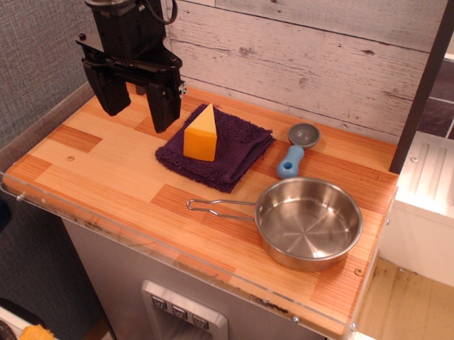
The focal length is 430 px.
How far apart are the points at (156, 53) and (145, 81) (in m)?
0.025
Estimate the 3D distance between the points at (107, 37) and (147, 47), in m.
0.031
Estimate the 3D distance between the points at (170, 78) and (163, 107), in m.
0.023
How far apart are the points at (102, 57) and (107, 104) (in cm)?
4.0
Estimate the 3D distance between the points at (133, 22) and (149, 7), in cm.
2.0
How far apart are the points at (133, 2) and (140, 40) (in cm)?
3.3
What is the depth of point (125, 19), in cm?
30.4
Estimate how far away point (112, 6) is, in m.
0.292
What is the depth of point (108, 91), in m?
0.371
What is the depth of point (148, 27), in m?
0.329
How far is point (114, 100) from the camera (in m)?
0.381
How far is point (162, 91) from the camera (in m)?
0.325
